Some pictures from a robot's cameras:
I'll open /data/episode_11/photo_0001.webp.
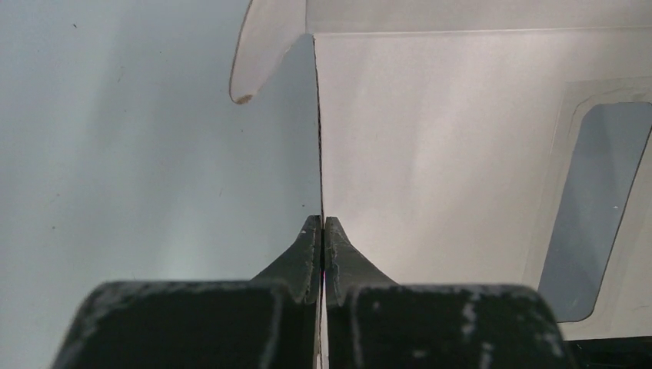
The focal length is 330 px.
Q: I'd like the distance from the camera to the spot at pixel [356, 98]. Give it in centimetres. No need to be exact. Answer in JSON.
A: {"result_cm": 20}
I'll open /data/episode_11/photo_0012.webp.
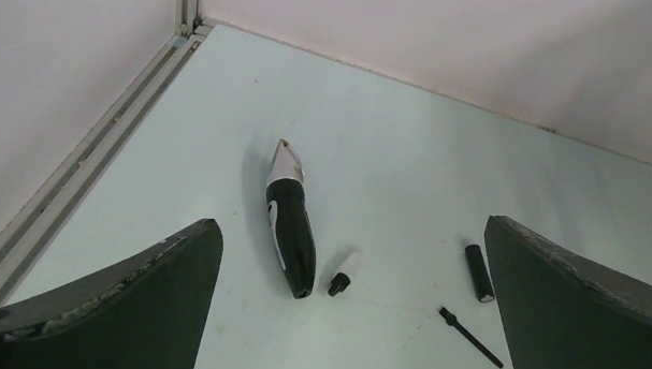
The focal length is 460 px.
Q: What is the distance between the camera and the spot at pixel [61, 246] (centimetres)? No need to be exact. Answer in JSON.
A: {"result_cm": 43}
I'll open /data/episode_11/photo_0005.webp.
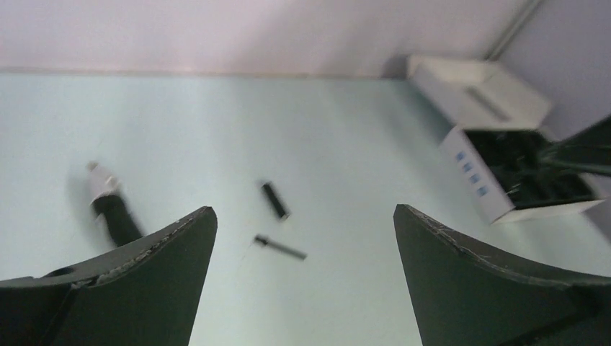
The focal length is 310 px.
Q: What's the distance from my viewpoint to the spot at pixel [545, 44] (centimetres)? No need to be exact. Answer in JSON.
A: {"result_cm": 77}
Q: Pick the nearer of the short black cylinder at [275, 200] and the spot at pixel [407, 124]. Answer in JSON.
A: {"result": "short black cylinder at [275, 200]"}
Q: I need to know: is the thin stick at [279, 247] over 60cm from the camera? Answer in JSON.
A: {"result": false}
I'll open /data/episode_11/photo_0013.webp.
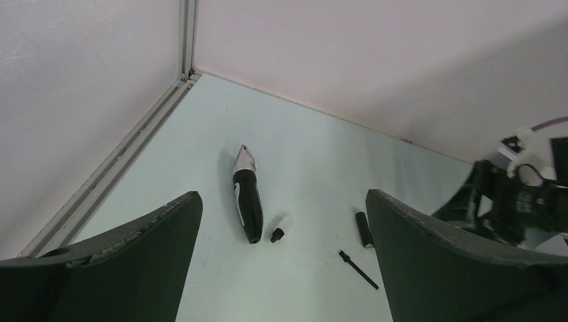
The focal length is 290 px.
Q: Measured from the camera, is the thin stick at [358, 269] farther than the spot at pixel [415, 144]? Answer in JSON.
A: {"result": false}
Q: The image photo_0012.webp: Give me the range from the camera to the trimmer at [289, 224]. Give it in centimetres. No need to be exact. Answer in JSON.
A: {"result_cm": 47}
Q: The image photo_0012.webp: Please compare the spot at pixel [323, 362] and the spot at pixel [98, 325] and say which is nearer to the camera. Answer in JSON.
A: {"result": "spot at pixel [98, 325]"}
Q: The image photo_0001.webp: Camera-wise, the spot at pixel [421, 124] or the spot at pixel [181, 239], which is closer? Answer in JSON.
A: {"result": "spot at pixel [421, 124]"}
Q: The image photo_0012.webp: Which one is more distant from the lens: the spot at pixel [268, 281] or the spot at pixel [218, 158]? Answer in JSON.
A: {"result": "spot at pixel [218, 158]"}
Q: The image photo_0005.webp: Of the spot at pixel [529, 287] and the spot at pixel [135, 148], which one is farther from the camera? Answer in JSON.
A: {"result": "spot at pixel [135, 148]"}
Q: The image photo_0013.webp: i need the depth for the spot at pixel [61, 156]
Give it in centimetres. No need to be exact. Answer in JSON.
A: {"result_cm": 41}
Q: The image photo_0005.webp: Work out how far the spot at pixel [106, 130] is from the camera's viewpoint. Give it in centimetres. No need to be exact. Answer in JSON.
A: {"result_cm": 52}
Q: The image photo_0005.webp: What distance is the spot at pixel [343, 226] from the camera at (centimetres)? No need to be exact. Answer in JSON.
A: {"result_cm": 51}
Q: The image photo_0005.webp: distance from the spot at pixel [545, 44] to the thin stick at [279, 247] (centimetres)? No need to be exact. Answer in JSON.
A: {"result_cm": 83}
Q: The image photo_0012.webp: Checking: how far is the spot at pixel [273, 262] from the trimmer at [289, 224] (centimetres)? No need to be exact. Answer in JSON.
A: {"result_cm": 4}
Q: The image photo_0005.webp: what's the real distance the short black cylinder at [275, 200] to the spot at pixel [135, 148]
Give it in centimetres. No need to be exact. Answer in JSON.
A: {"result_cm": 25}
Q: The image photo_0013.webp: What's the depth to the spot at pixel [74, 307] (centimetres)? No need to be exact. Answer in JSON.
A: {"result_cm": 6}
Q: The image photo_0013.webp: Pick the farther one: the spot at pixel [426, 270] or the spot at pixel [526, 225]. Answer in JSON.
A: {"result": "spot at pixel [526, 225]"}
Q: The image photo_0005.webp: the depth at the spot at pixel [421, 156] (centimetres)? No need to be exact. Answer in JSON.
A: {"result_cm": 67}
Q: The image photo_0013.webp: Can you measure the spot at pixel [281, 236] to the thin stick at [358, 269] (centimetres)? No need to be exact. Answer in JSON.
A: {"result_cm": 14}
